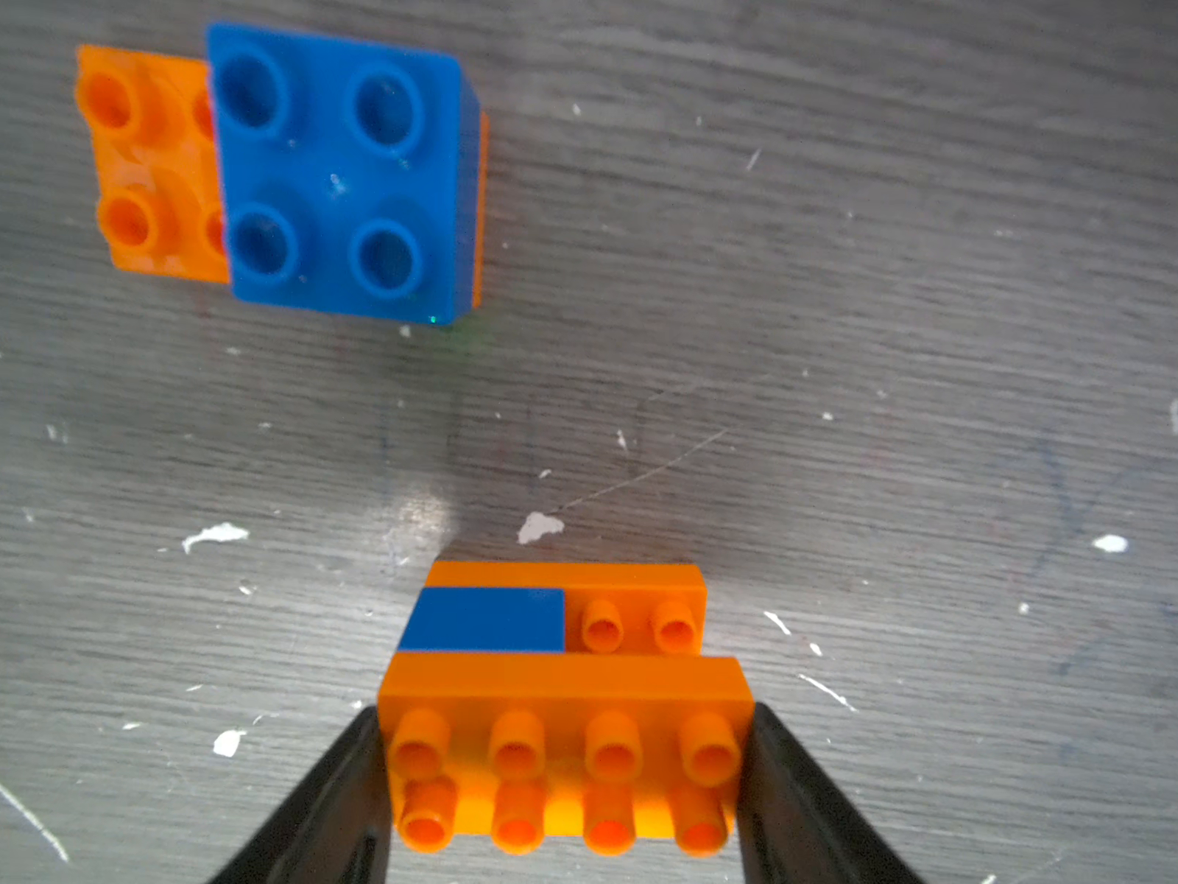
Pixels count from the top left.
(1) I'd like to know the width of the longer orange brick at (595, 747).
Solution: 3.0 centimetres
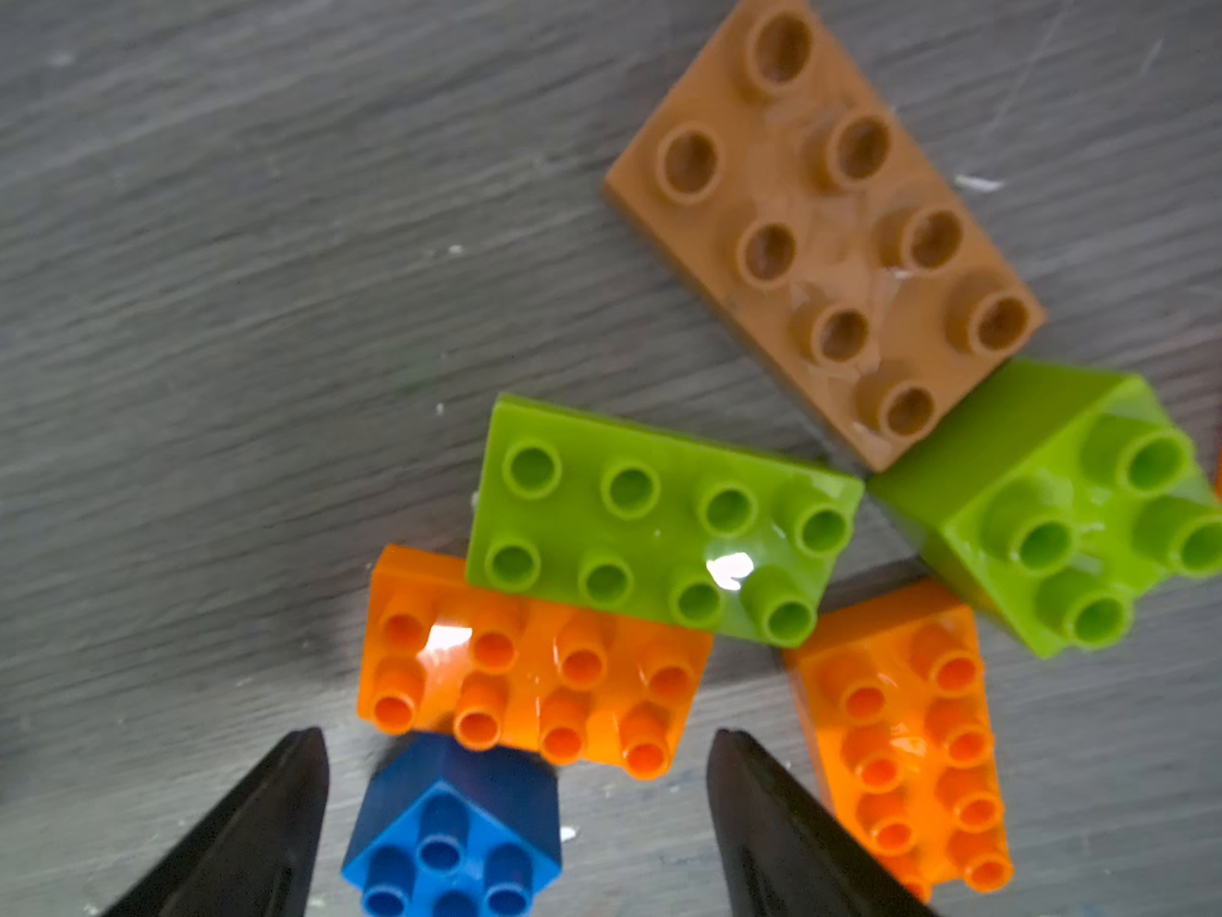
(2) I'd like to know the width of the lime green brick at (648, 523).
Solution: 2.9 centimetres
